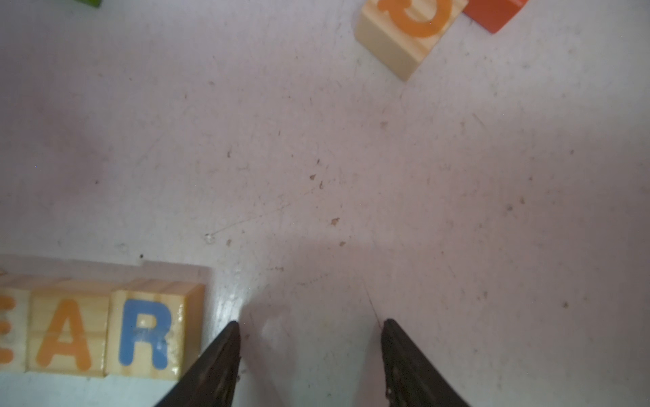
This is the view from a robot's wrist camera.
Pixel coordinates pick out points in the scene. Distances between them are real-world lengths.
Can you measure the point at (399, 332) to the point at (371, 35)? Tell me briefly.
Approximately 10.9 cm.
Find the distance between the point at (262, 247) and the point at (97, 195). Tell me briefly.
My estimate is 7.8 cm.
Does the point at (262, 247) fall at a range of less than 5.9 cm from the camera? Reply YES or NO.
NO
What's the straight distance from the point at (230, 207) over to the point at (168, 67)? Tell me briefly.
About 6.6 cm, straight-line.
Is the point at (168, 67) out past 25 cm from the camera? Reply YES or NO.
NO
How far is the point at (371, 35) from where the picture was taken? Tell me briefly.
9.4 cm or so.
